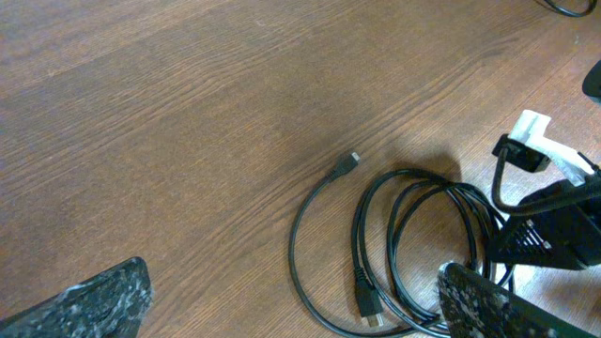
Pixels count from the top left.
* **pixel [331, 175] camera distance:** 332 mm
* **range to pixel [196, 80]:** 349 mm
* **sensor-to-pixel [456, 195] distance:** 351 mm
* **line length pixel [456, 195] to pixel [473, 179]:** 35 mm
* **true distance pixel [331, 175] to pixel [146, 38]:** 270 mm
